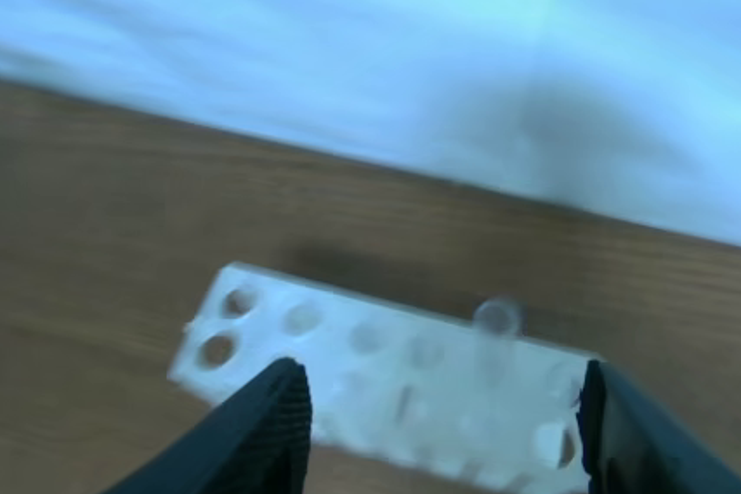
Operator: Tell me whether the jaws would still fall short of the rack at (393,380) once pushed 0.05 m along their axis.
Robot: Yes.
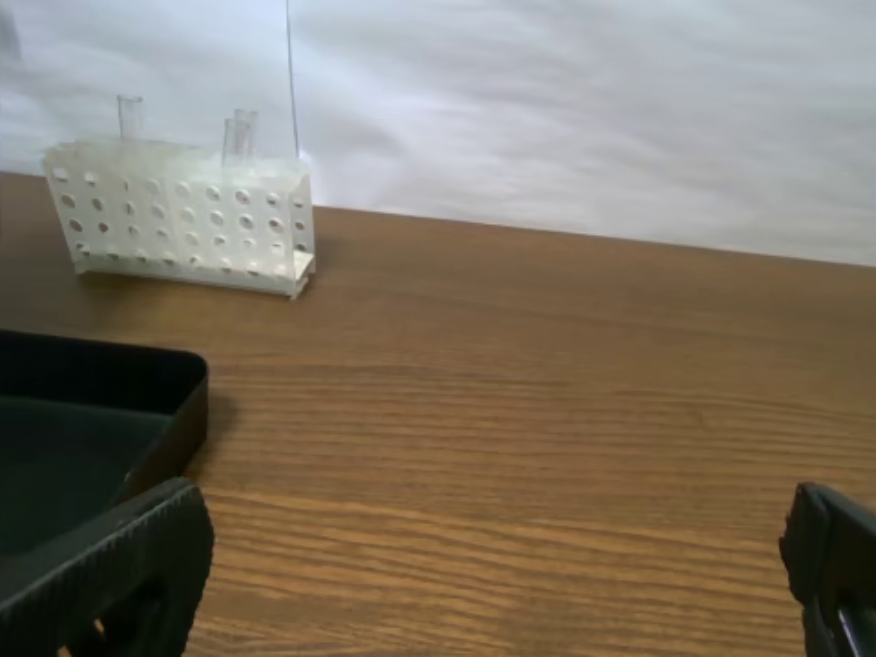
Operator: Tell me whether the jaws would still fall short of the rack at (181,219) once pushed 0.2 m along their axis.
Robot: Yes.
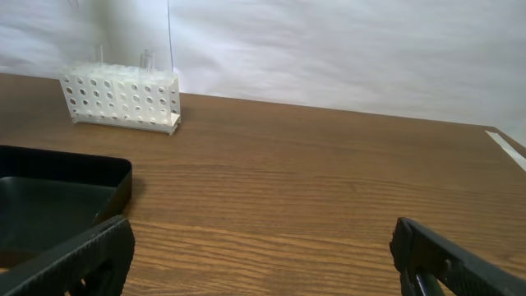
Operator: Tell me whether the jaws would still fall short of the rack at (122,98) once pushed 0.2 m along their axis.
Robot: Yes.
